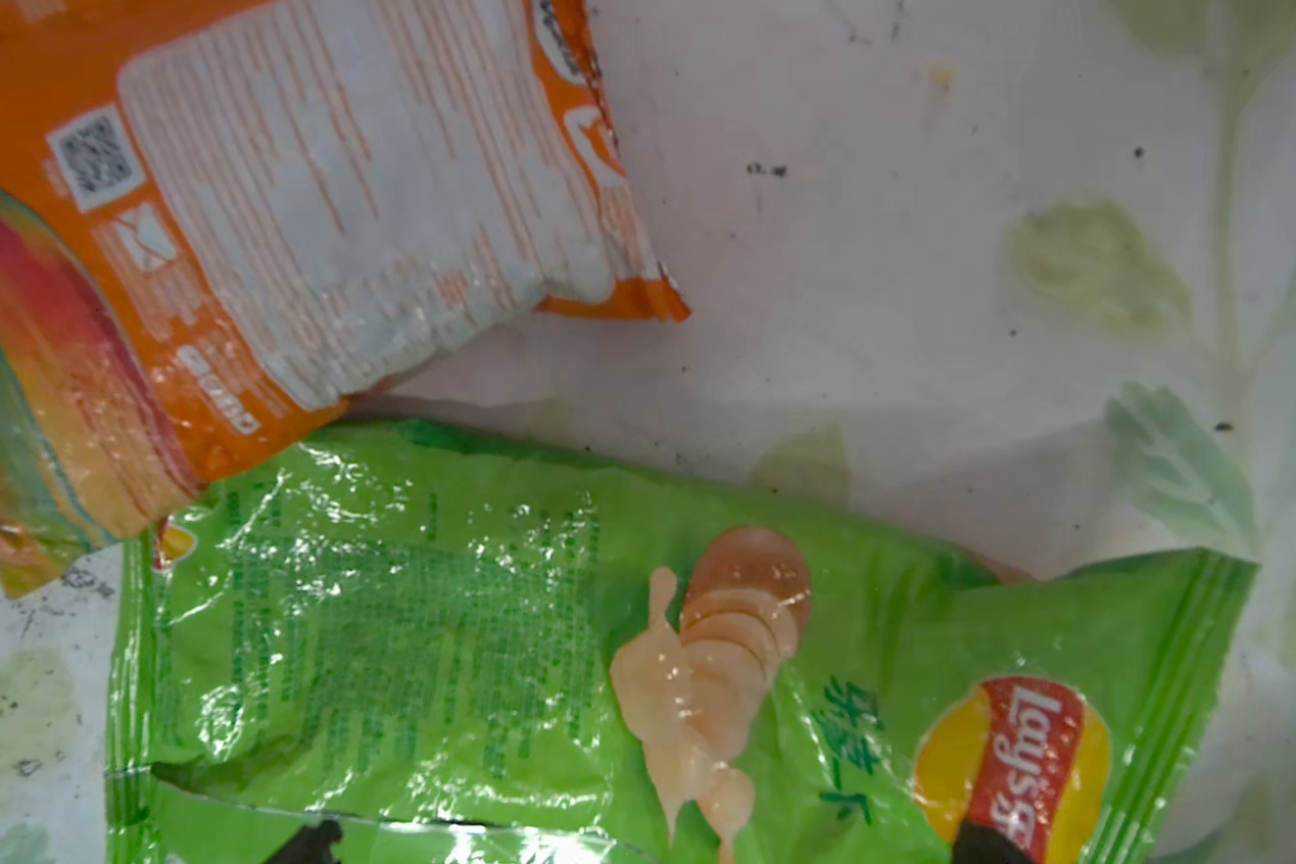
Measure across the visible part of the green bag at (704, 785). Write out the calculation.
True size ≈ 21.6 cm
Edge pixels: (111, 688), (1142, 857)
Size in the image = √((1142 − 111)² + (857 − 688)²) = 1045 px
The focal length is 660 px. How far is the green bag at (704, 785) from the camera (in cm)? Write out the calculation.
Distance = focal length × true size ÷ size in the image = 660 × 21.6 ÷ 1045 = 13.6 cm
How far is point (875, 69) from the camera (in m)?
0.135
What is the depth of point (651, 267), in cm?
11.7
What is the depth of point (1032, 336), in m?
0.144
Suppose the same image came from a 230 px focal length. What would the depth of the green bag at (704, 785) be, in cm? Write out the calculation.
Distance = focal length × true size ÷ size in the image = 230 × 21.6 ÷ 1045 = 4.8 cm
